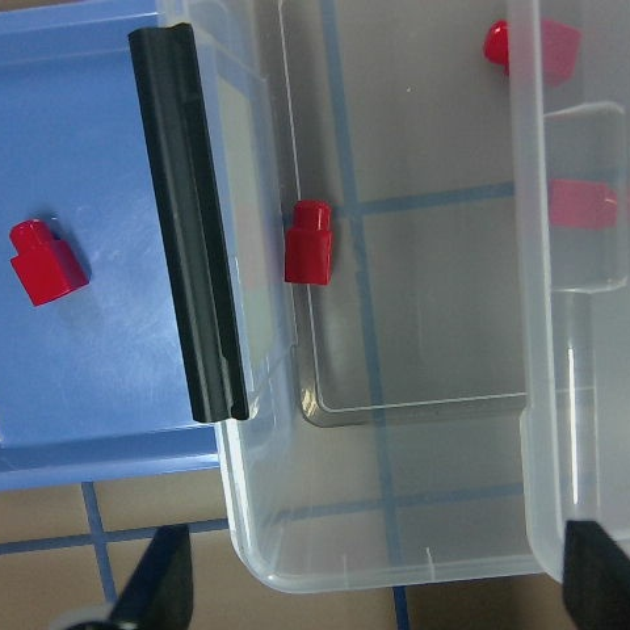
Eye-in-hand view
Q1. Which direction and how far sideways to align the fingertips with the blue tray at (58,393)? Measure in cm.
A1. Left by 22.1 cm.

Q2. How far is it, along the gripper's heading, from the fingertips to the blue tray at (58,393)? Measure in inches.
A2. 12.0 in.

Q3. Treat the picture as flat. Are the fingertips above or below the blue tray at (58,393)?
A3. Below.

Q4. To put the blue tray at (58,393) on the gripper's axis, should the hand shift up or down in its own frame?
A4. Down.

